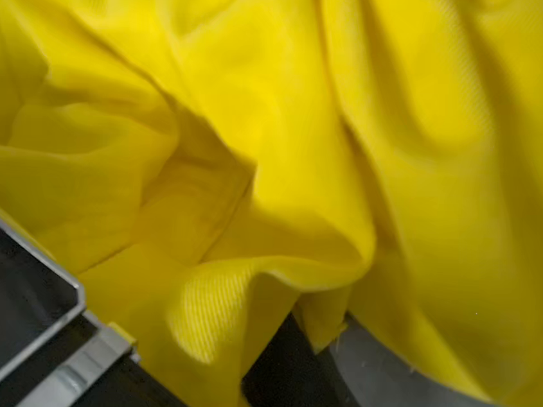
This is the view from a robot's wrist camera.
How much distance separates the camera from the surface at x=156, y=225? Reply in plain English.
7 in.

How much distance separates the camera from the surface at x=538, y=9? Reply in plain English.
5 in.

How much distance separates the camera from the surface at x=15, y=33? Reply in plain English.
8 in.

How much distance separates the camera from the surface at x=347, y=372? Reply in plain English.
8 in.

